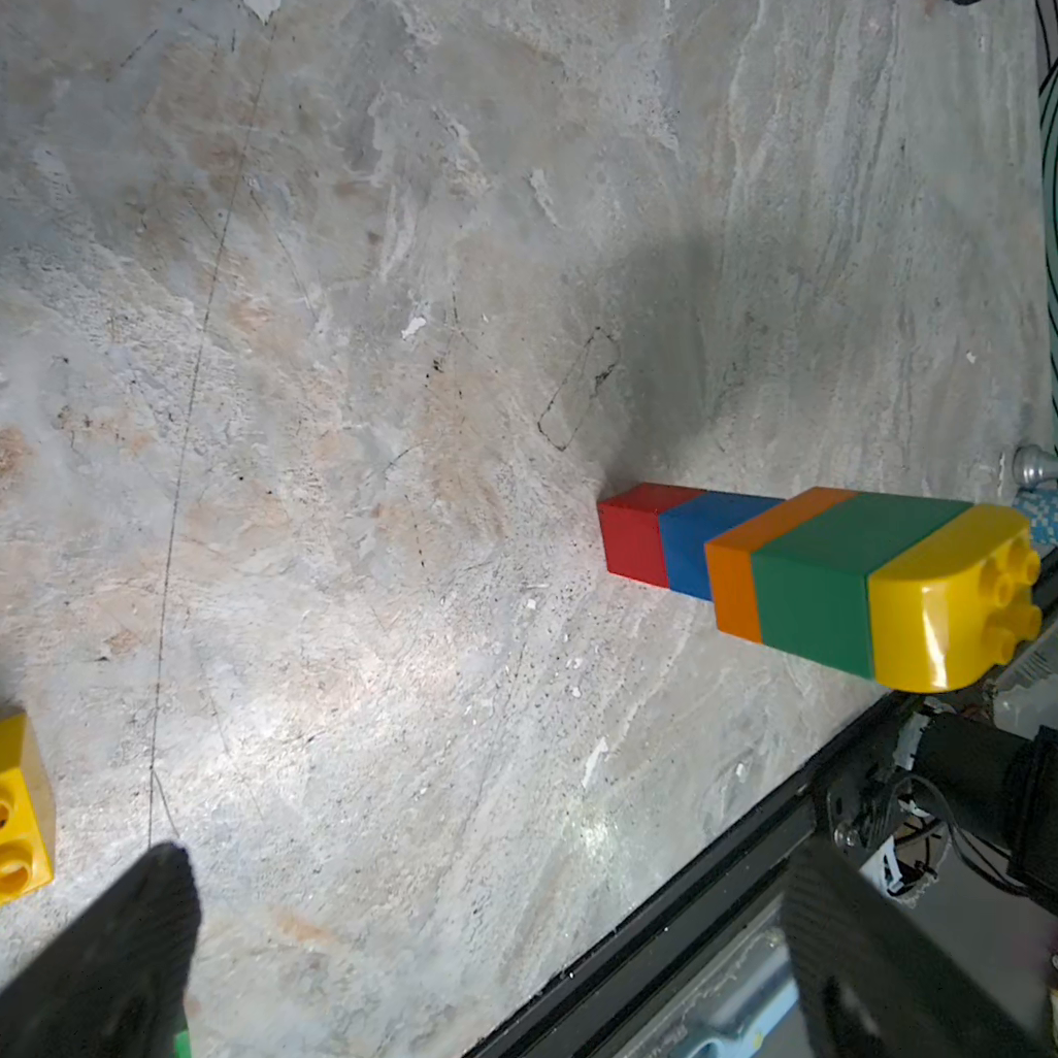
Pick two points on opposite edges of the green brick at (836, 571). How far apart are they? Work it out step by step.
Real span ≈ 6.3 cm
Endpoints: (791, 651), (882, 494)
Span in the image = sqrt((882 - 791)^2 + (651 - 494)^2) = 181 px
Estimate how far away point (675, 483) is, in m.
0.345
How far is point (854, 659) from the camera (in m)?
0.204
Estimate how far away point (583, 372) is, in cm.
30.9
